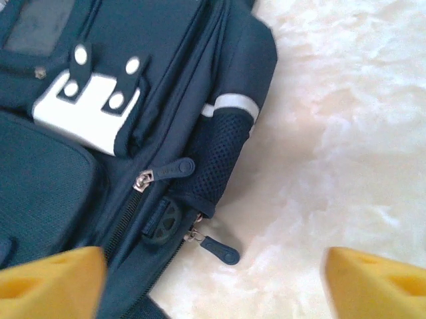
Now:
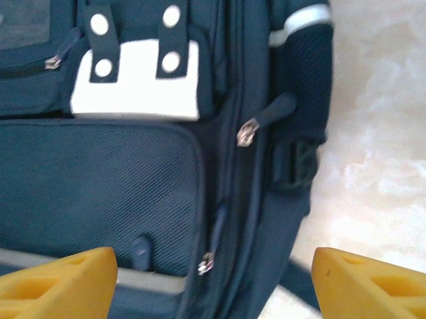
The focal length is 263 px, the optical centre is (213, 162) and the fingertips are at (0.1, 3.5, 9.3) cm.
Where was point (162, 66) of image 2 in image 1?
[109, 102]
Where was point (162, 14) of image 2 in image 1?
[126, 60]
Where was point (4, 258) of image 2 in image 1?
out of view
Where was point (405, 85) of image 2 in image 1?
[355, 137]
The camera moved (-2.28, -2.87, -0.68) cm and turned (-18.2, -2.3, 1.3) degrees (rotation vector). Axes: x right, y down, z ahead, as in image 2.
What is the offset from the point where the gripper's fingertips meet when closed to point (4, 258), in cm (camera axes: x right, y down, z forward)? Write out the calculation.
In image 1: out of view, so can't triangulate
Depth ≈ 19.6 cm
Right of the camera ≈ -15.7 cm
Down from the camera ≈ 7.3 cm
Offset = (right, down, depth) − fingertips = (-15.7, 7.3, 19.6) − (0.1, 3.5, 9.3) = (-15.8, 3.8, 10.3) cm
Between the fingers? no
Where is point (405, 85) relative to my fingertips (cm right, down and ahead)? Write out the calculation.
In image 1: (355, 137)
Lens distortion: small
With the camera's turn undone = (355, 137) rotated by (18.2, 2.3, -1.3) degrees = (381, 41)
Disparity in y = 41 − 85 = -44 px
Pixels from centre = 41 − 162 = -121 px
Depth = (focal length × move down − pixels from centre × move ahead) / disparity = (263 × (-2.87) − (-121) × (-0.68)) / (-44) = (-754.81 − 82.28) / (-44) = -837.09 / (-44) = 19.0 cm
Right of the camera ≈ 14.1 cm
Down from the camera ≈ -5.7 cm
Offset = (right, down, depth) − fingertips = (14.1, -5.7, 19.0) − (0.1, 3.5, 9.3) = (14.0, -9.2, 9.7) cm
Between the fingers? no
